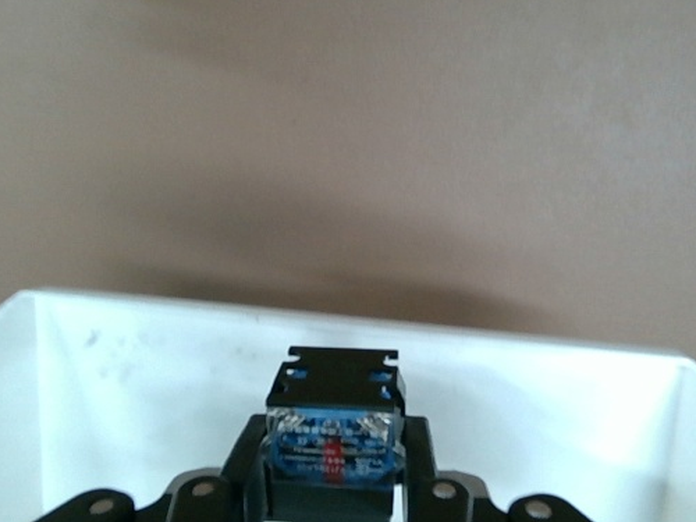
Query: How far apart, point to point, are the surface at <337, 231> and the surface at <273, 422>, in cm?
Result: About 21.7 cm, straight-line.
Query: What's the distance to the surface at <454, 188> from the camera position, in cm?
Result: I'd say 32.2 cm.
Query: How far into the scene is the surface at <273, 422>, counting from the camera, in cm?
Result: 13.5 cm.
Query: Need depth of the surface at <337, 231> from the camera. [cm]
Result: About 34.3 cm from the camera.
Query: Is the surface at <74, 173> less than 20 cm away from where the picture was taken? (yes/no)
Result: No.
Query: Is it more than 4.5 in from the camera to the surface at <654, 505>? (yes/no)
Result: Yes.
